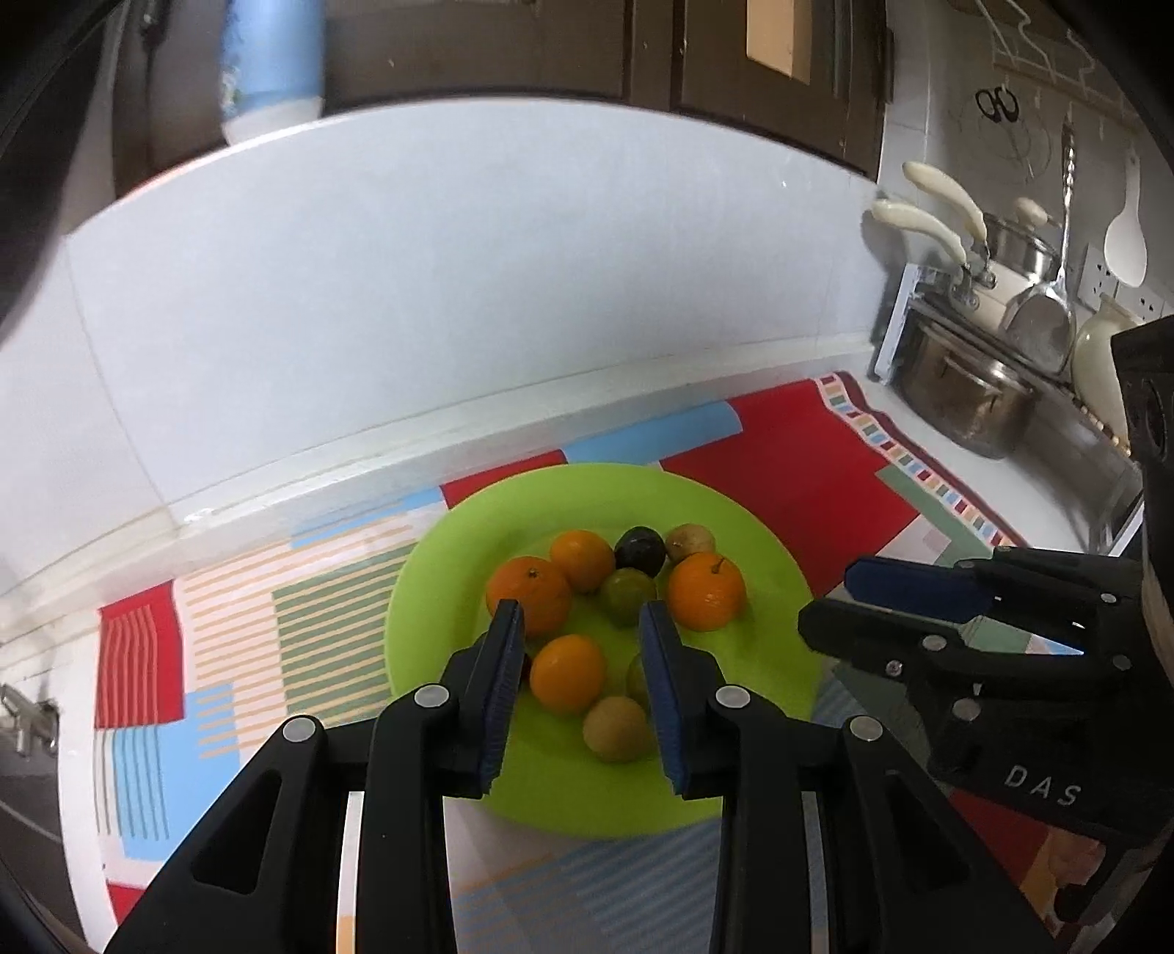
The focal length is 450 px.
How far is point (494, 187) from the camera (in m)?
0.197
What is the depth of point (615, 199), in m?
0.232
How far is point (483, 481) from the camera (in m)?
0.287
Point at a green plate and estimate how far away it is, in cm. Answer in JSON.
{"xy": [552, 783], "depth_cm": 15.5}
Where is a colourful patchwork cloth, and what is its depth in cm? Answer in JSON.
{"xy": [210, 657], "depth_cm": 18.7}
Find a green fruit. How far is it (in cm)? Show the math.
Position in the image: (625, 591)
Endpoints: (608, 616), (643, 573)
Apparent size = sqrt((643 - 608)**2 + (616 - 573)**2) = 55 px
True size ~ 2.8 cm
Depth = focal length * true size / apparent size = 450 * 2.8 / 55 = 22.9 cm
